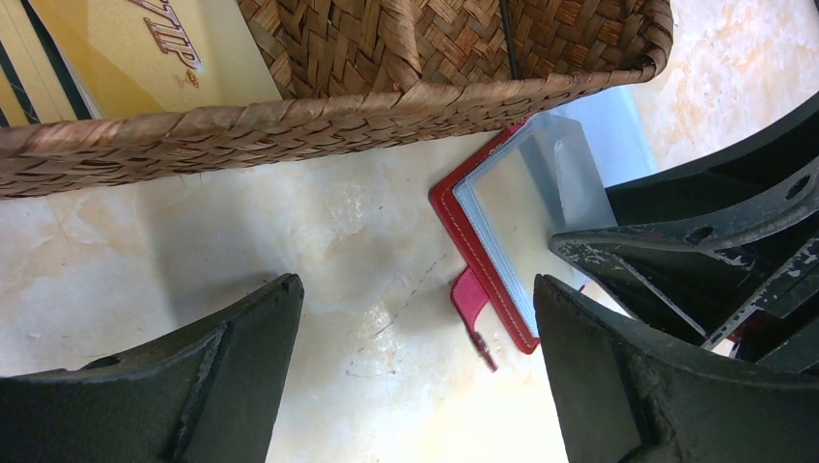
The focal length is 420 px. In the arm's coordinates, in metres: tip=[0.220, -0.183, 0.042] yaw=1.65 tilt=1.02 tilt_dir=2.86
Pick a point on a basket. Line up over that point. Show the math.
Basket: pixel (390, 72)
Going straight down, the gripper lands at: (379, 280)
Error right in the image ≈ -0.032 m (measured parallel to the ground, though from here the point appears right of the landing spot)
Error up in the image ≈ 0.055 m
Image right, in the arm's axes = (cos(yaw), sin(yaw)) = (cos(1.65), sin(1.65)) = (-0.079, 0.997)
Image up, in the arm's axes = (-sin(yaw), cos(yaw)) = (-0.997, -0.079)
Move = error right × image right + error up × image up = -0.032 × (-0.079, 0.997) + 0.055 × (-0.997, -0.079) = (-0.052, -0.036) m
New position = tip + move = (0.220, -0.183) + (-0.052, -0.036) = (0.168, -0.219) m
Length of the move = √((-0.052)² + (-0.036)²) = 0.063 m
Lined up before the move (within 0.02 m)? 0.063 ≥ 0.02, so no
